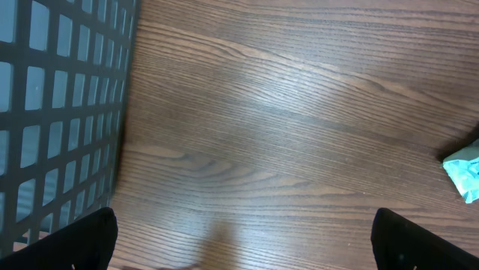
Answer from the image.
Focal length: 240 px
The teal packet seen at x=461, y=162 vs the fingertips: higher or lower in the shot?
higher

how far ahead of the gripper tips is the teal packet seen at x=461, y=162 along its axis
roughly 0.215 m

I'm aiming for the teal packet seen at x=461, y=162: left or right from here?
right

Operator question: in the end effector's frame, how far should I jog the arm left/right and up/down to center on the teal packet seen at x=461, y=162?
right by 0.308 m, down by 0.109 m

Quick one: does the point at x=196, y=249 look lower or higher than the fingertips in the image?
lower

